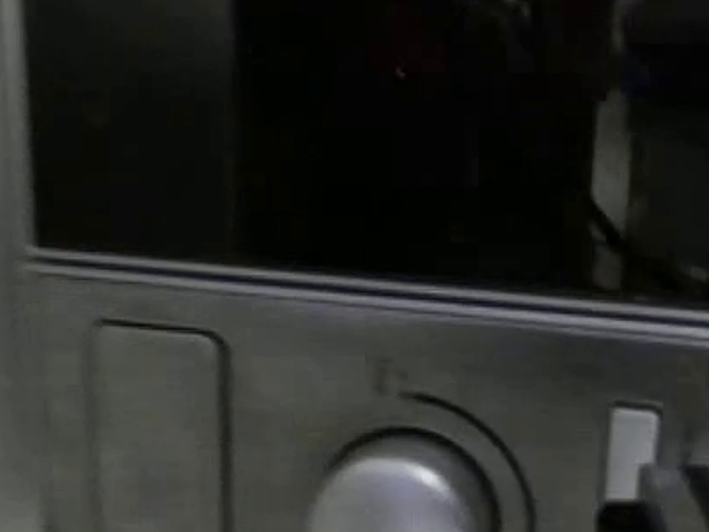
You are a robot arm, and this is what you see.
**Checking: how far is the point at <135, 469> from my camera right now? Give it in cm. Leave out the unit.**
24.5

**Give the depth of the point at <608, 20> relative to the camera. Give it in cm. Leave out the unit.**
20.4

**What's the range from the camera to the point at <405, 339>? Give it in cm. Leave out the unit.**
22.3

**Find the distance between the point at <566, 309> and the camera. Give it in cm. Leave out the unit.**
21.3

**Depth of the point at <704, 165> from the viewer? Give it in cm. Leave out the unit.**
20.3

**Distance of the point at <628, 91> from camera < 40 cm?**
Yes

**Tell me how far into the scene the point at <451, 469> sits, measured from the camera. Give it in cm. Leave out the unit.**
21.8

**What distance is there between the point at <451, 469> and the point at <405, 339>? Give it in cm. Leave out the unit.**
2.4

